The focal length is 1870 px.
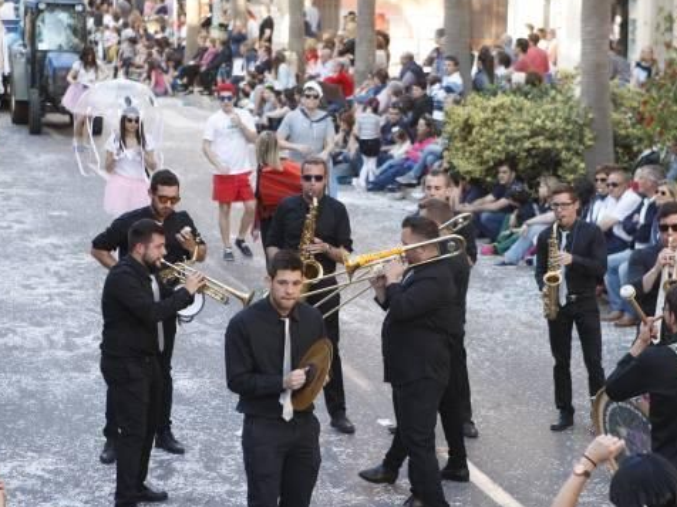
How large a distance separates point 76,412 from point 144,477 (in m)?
2.25

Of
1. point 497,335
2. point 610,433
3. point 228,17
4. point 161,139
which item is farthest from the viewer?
point 228,17

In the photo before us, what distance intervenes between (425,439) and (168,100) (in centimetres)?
2753

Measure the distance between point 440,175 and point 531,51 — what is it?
17.2m

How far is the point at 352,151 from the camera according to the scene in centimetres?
2473

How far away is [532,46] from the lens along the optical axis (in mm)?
30527

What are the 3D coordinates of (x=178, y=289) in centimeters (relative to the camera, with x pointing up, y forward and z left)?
(-19, 992, 85)

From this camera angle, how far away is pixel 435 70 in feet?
96.4

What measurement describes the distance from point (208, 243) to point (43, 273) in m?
2.22

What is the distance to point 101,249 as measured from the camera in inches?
452

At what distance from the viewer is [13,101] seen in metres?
31.0

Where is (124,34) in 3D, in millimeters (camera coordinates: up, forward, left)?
(5046, 43203, 4929)

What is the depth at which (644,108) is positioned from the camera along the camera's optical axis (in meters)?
18.2

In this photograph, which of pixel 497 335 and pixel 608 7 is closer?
pixel 497 335

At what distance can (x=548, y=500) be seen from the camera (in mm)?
10833

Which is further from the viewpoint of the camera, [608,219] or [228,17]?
[228,17]

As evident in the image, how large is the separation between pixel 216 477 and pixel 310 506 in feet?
2.74

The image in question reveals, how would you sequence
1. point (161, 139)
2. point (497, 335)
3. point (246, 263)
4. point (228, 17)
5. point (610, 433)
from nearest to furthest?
point (610, 433) < point (497, 335) < point (246, 263) < point (161, 139) < point (228, 17)

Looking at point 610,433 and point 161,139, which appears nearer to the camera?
point 610,433

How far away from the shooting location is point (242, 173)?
19085 mm

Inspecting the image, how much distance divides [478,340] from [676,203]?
3.55 m

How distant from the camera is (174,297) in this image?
9903 millimetres

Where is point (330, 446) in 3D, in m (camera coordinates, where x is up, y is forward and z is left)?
(-1.24, 12.01, 0.05)
